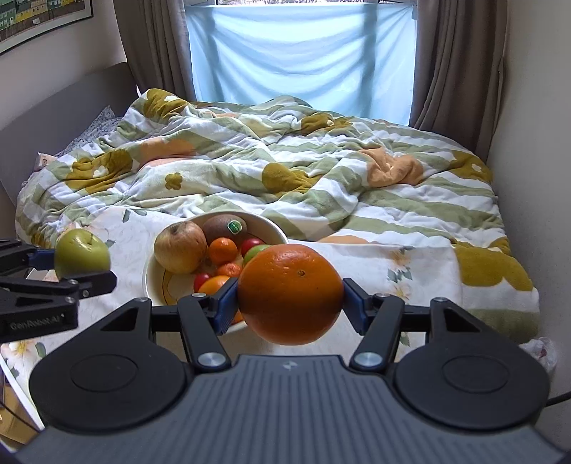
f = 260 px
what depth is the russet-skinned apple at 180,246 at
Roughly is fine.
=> about 12 inches
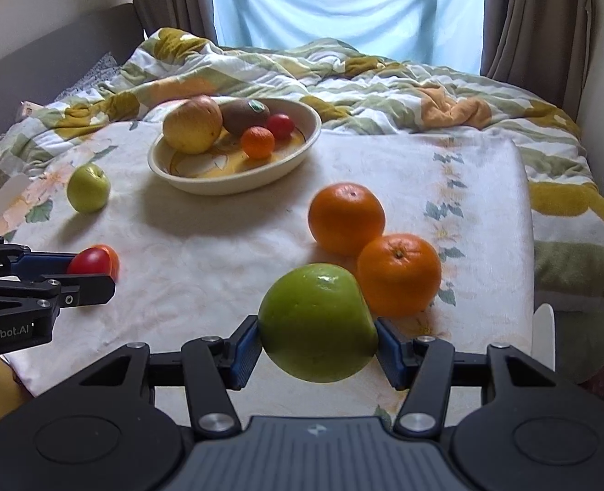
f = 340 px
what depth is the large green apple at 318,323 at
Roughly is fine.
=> about 4 inches
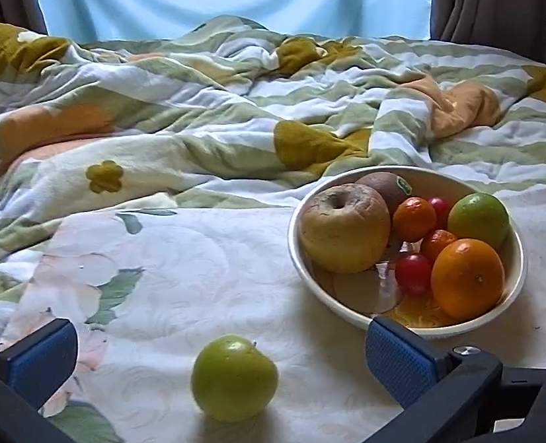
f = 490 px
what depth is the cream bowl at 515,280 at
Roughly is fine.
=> about 13 inches
